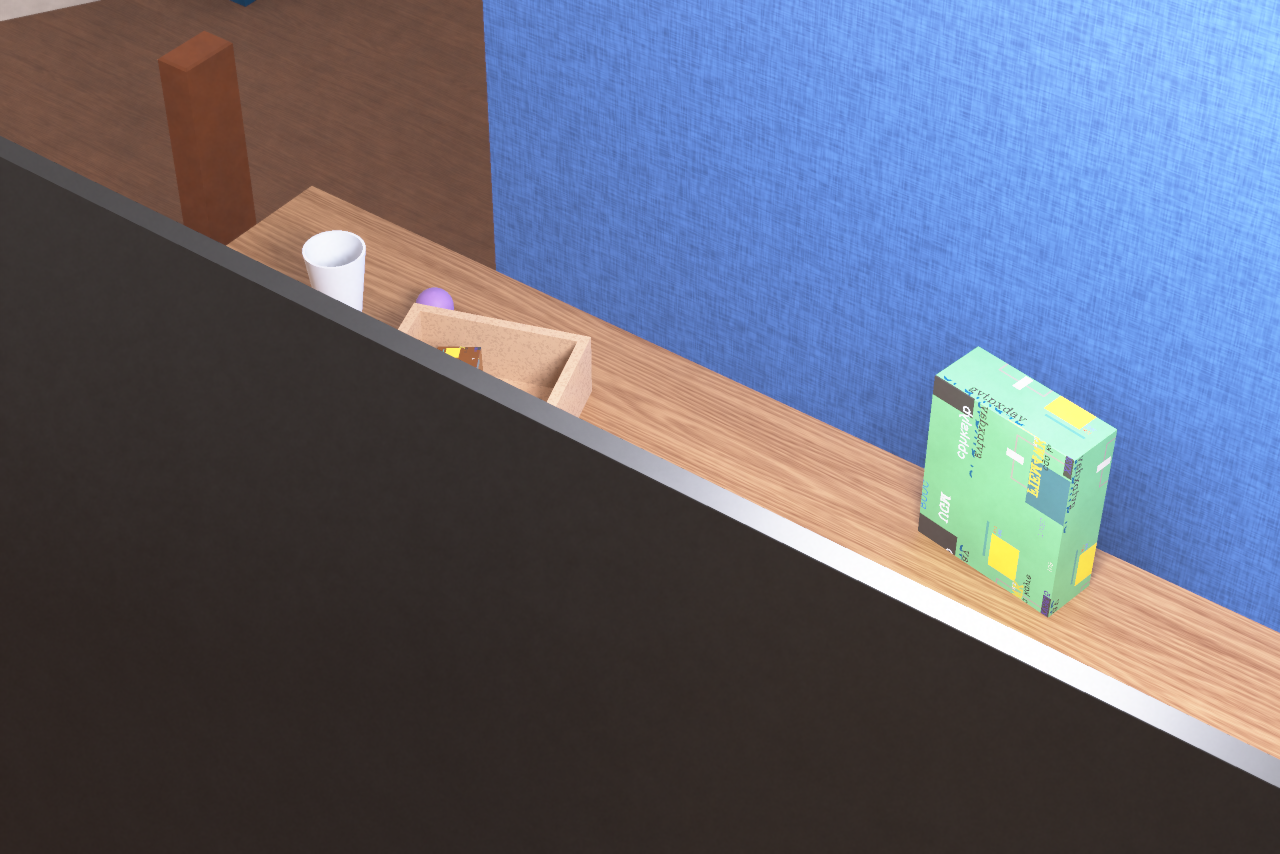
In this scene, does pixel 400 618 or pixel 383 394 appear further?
pixel 400 618

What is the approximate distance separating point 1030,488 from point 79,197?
0.922m

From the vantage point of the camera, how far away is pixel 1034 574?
2260 mm

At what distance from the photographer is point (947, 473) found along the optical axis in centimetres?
228.8

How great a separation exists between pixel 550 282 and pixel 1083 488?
1.177 meters

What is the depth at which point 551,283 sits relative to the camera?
10.506 feet

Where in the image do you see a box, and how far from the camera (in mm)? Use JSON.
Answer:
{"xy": [1015, 480], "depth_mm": 2215}

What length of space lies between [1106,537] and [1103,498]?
614 millimetres

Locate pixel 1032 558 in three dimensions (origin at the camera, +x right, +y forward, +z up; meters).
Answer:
(0.377, 2.251, -0.126)

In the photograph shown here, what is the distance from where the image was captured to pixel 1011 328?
273.5 centimetres

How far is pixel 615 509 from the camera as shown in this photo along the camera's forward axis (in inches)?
63.36

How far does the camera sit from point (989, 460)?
223.0 cm

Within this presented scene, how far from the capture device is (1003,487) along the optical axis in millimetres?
2234

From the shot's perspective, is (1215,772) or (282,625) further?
(282,625)

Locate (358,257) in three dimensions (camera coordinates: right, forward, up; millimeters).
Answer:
(-308, 2567, 185)

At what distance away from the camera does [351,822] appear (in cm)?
210.7

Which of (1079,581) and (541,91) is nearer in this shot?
(1079,581)

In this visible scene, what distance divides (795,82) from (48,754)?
112.6 centimetres
